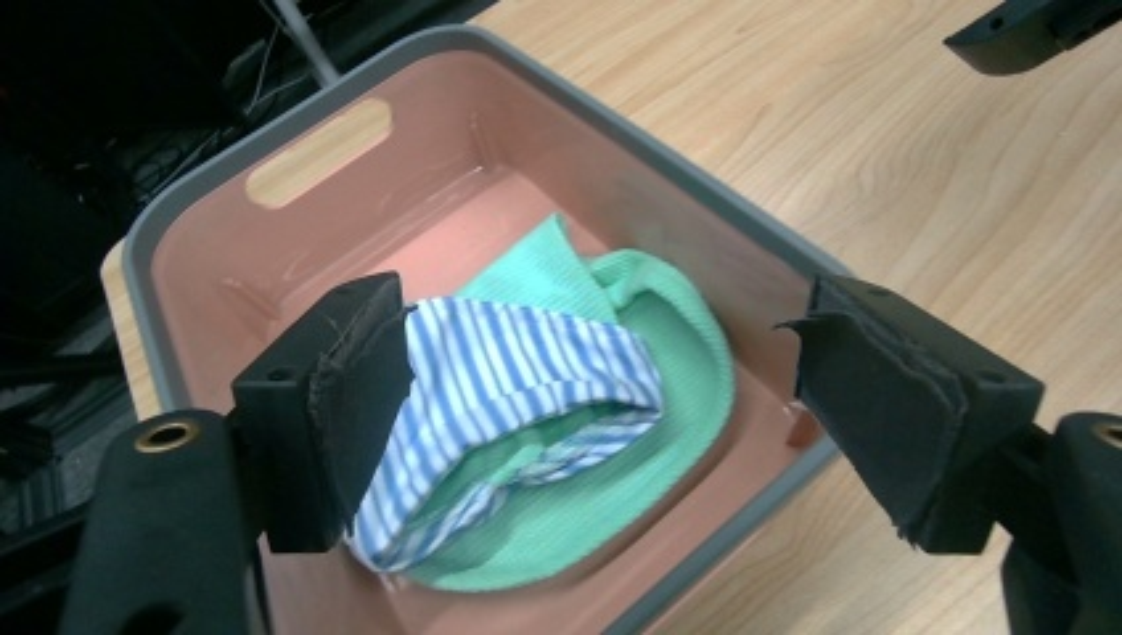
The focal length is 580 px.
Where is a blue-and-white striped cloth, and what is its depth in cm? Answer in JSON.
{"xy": [517, 363], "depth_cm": 23.6}
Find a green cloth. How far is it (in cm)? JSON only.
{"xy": [559, 519], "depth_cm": 22.4}
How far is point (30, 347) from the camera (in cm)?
115.3
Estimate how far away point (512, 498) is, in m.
0.226
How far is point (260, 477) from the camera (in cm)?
7.3
